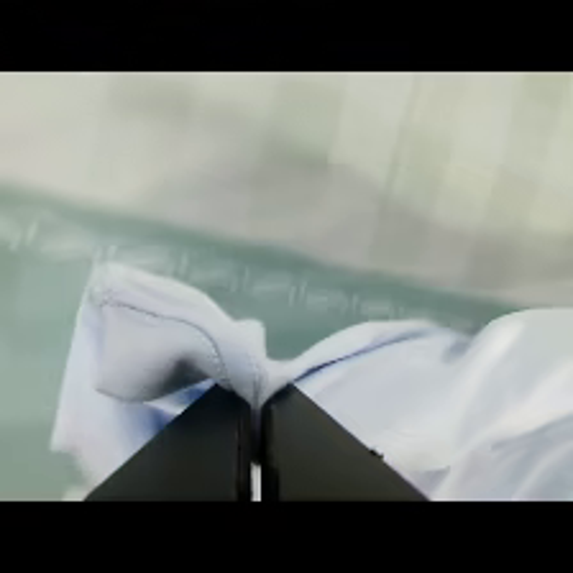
Of the spot at pixel x=523, y=152 and the spot at pixel x=295, y=223, which has the smaller depth? Answer in a sentence.
The spot at pixel x=295, y=223 is closer.
Of the spot at pixel x=415, y=262 and the spot at pixel x=103, y=154, which has the smaller depth? Answer in a sentence.
The spot at pixel x=103, y=154 is closer.
Of the spot at pixel x=113, y=195 and the spot at pixel x=446, y=124, which has the smaller depth? Answer in a sentence.
The spot at pixel x=113, y=195 is closer.
Let me know the depth of the spot at pixel x=548, y=180. Measure in cm. A rough figure will do. Tell me briefly.
About 40cm from the camera.
Say how far the spot at pixel x=415, y=262 is from the spot at pixel x=103, y=154. Measure in cm. A rough figure will do. Tell me briefly.
Estimated: 19cm.
Straight-line distance, the spot at pixel x=523, y=152 to the spot at pixel x=446, y=124? Measure in cm. A rough figure will do. Tell me briefly.
Approximately 6cm.
How far is the spot at pixel x=548, y=180 located from the spot at pixel x=113, y=195? Measure in cm. A rough figure will do. Tell me briefly.
About 28cm apart.
